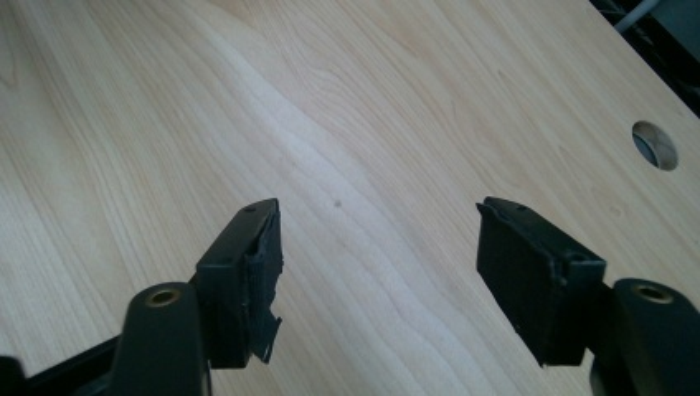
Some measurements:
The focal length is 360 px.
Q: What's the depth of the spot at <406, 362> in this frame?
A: 181 mm
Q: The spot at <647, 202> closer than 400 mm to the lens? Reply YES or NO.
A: YES
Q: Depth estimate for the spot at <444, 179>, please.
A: 231 mm
